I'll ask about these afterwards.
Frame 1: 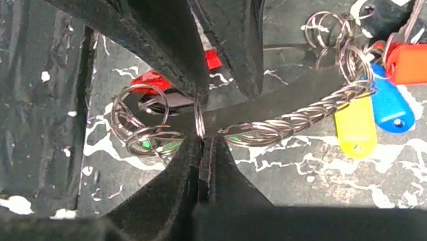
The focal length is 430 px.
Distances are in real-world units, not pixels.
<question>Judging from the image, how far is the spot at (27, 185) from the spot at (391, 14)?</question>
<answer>256 mm</answer>
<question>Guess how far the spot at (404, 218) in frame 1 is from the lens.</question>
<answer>33 mm</answer>
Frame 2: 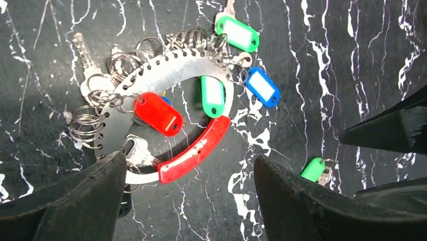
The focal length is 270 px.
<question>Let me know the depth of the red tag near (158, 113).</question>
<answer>205 mm</answer>
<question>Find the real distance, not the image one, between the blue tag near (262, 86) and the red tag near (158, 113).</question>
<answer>111 mm</answer>
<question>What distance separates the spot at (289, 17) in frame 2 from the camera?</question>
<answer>277 mm</answer>
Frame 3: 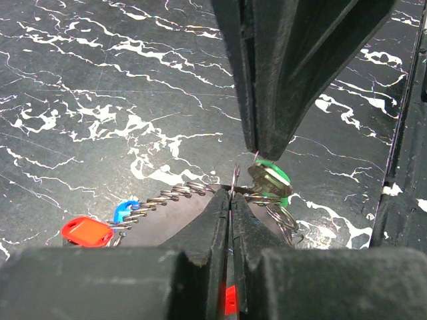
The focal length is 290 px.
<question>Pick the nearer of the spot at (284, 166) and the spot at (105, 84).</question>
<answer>the spot at (284, 166)</answer>
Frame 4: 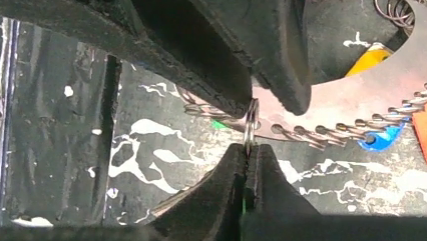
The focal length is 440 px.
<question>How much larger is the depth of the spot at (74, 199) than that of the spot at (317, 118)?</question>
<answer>122 mm</answer>
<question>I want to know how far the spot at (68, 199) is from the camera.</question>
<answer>288 mm</answer>
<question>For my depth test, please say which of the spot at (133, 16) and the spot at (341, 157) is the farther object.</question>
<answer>the spot at (341, 157)</answer>
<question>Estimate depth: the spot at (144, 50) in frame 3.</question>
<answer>346 mm</answer>
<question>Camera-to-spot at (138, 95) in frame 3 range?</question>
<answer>311 mm</answer>
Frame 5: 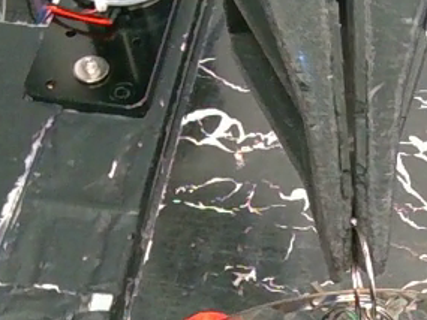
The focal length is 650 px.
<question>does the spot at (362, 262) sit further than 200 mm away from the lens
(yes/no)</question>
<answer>no</answer>
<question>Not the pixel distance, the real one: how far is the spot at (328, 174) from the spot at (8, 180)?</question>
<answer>276 mm</answer>
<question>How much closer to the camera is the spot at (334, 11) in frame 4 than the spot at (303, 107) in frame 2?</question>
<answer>76 mm</answer>
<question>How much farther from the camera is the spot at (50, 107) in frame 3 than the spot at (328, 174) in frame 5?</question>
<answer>168 mm</answer>
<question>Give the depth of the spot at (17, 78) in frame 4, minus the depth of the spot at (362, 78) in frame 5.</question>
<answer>152 mm</answer>
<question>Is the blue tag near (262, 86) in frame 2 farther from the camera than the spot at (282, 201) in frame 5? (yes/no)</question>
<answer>no</answer>
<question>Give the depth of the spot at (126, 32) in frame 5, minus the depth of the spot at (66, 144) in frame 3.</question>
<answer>149 mm</answer>
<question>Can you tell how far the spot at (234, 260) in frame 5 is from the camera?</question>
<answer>342 mm</answer>
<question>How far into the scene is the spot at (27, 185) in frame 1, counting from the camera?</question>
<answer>298 mm</answer>
